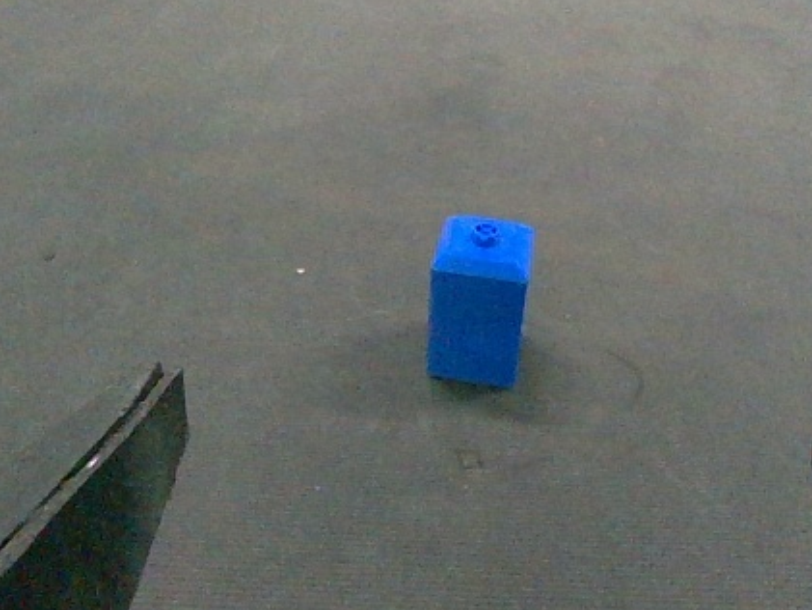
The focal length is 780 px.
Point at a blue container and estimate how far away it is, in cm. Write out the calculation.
Location: (485, 255)
Opposite edges: (466, 380), (489, 219)
Apparent size = √((489 − 466)² + (380 − 219)²) = 163 px
Physical size ≈ 8.2 cm
Depth = focal length × physical size ÷ apparent size = 780 × 8.2 ÷ 163 = 39.2 cm
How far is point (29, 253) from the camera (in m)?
0.466
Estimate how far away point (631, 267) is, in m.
0.481
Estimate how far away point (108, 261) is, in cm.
46.2
